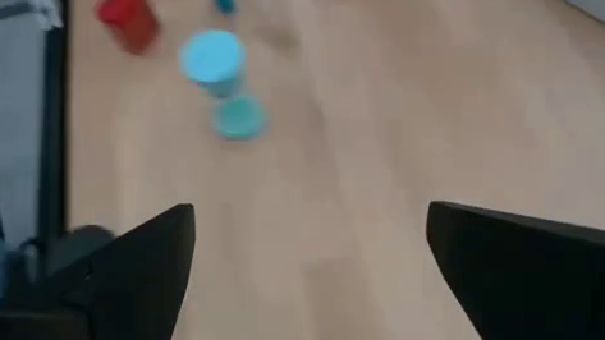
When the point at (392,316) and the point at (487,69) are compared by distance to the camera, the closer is the point at (392,316).
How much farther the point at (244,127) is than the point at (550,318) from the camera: 29.1 cm.
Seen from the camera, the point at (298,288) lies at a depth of 32.1 cm.
